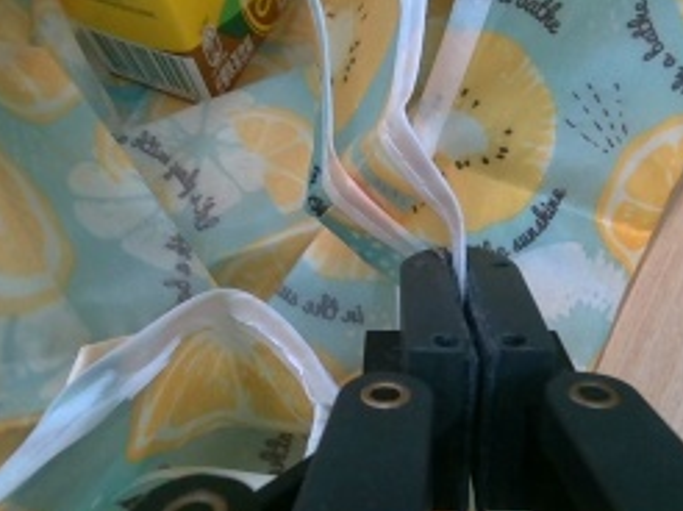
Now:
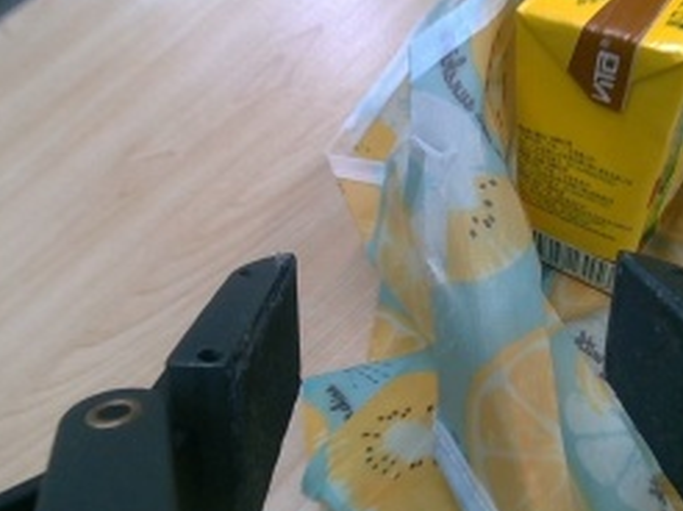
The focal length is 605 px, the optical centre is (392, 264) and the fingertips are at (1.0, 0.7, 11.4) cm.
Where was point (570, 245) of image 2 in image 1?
[132, 43]
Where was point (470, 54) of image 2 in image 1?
out of view
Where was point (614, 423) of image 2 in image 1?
[138, 190]
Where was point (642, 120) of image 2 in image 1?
out of view
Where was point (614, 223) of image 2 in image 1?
out of view
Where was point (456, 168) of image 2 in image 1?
out of view
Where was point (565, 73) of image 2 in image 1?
out of view
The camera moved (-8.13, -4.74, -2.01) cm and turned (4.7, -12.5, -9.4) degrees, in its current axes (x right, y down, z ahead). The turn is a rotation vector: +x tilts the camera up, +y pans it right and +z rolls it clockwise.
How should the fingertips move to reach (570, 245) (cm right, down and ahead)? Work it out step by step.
In image 1: (132, 43)
Lens distortion: small
Without the rotation = (132, 43) rotated by (-4.7, 12.5, 9.4) degrees = (313, 83)
Shift in x = 313 - 570 = -257 px
Pixels from centre = 313 - 392 = -79 px
Depth = (focal length * move right - pixels from centre * move ahead) / shift = (605 * (-8.13) - (-79) * (-2.01)) / (-257) = (-4918.65 - 158.79) / (-257) = -5077.44 / (-257) = 19.8 cm
Right of the camera = (x - centre x) * depth / focal length = (570 - 392) * 19.8 / 605 = 5.8 cm
Down from the camera = (y - centre y) * depth / focal length = (245 - 264) * 19.8 / 605 = -0.6 cm
Offset = (right, down, depth) - fingertips = (5.8, -0.6, 19.8) - (1.0, 0.7, 11.4) = (4.8, -1.3, 8.4) cm
Would closing now pinch that exact spot? no
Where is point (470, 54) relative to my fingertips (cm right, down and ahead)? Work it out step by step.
In image 1: out of view, so can't triangulate
Depth ≈ 13.8 cm
Right of the camera = (x - centre x) * depth / focal length = (470 - 392) * 13.8 / 605 = 1.8 cm
Down from the camera = (y - centre y) * depth / focal length = (54 - 264) * 13.8 / 605 = -4.8 cm
Offset = (right, down, depth) - fingertips = (1.8, -4.8, 13.8) - (1.0, 0.7, 11.4) = (0.8, -5.5, 2.4) cm
Would closing now pinch that exact spot? no
